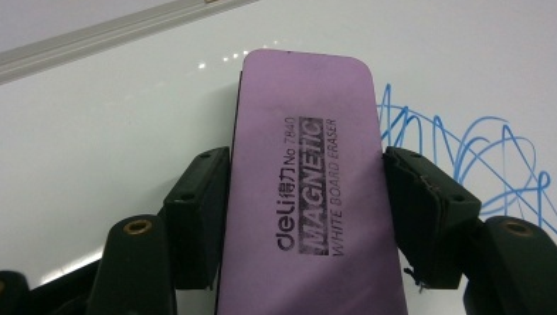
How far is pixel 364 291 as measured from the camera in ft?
0.246

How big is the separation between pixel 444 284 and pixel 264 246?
43 millimetres

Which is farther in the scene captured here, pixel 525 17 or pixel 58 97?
pixel 525 17

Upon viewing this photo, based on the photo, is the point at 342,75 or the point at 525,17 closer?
the point at 342,75

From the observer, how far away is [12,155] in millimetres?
121

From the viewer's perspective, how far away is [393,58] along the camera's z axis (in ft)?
0.546

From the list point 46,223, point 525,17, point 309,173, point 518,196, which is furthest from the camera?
point 525,17

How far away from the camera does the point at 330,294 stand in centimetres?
7.4

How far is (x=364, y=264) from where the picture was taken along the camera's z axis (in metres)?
0.078

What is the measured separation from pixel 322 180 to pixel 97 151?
9.5 centimetres

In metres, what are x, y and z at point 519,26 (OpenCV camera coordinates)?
(0.151, -0.082, 0.192)

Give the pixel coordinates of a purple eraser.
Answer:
(304, 196)

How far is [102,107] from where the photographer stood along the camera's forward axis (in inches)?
5.30

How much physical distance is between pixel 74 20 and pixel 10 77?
48 mm

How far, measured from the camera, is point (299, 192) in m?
0.085

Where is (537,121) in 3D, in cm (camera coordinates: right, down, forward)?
(13.2, -1.8, 15.6)

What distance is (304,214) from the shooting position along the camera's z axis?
3.23 inches

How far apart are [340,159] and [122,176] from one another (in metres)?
0.086
